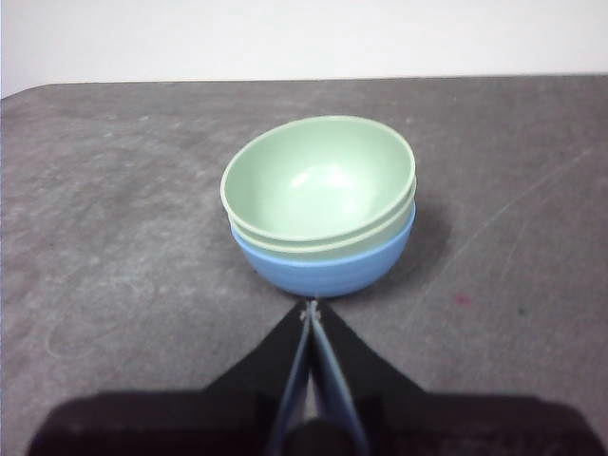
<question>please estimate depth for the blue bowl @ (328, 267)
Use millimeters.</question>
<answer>268</answer>
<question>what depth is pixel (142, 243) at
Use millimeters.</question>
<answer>403</answer>
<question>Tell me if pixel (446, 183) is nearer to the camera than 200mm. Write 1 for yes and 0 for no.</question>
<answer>0</answer>
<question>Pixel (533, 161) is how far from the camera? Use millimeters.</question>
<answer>447</answer>
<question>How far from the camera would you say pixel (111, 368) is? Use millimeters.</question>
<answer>286</answer>
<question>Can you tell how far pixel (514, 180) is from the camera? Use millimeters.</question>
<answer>421</answer>
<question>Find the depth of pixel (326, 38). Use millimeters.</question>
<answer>737</answer>
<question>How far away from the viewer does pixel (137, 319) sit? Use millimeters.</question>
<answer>321</answer>
